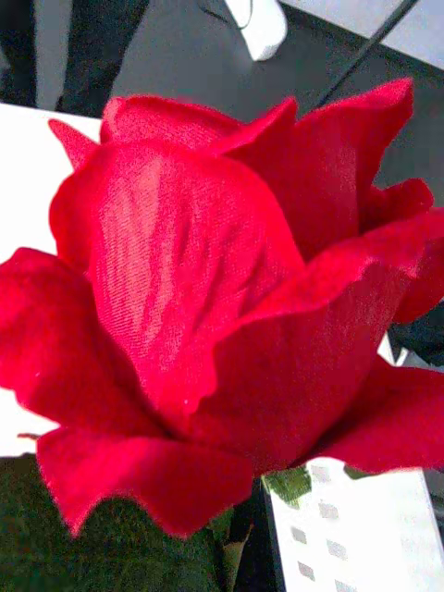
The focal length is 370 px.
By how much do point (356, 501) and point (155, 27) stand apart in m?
1.774

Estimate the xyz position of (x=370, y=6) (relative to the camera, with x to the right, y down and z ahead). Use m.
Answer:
(0.790, -1.501, 1.857)

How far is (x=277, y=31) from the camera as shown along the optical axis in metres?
1.591

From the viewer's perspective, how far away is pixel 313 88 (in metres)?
1.749

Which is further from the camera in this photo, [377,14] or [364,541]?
[377,14]

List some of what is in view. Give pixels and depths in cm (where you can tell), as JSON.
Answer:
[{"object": "red bloom", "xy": [213, 304]}, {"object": "white box", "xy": [360, 528], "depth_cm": 23.2}]

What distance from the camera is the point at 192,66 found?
1.479 metres

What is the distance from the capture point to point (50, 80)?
118.0 centimetres

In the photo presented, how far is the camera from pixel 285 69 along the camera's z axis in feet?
5.594

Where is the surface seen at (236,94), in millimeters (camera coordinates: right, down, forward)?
(80, -858, 1528)

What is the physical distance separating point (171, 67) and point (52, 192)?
1.399 metres

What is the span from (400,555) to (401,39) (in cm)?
262.6

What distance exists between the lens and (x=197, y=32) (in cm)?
154.7

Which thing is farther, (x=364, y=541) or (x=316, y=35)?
(x=316, y=35)

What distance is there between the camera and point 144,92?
52.94 inches

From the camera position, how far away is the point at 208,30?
1.577m

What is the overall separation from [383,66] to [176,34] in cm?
130.3

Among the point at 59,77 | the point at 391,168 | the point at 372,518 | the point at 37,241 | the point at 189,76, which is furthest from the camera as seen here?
the point at 391,168
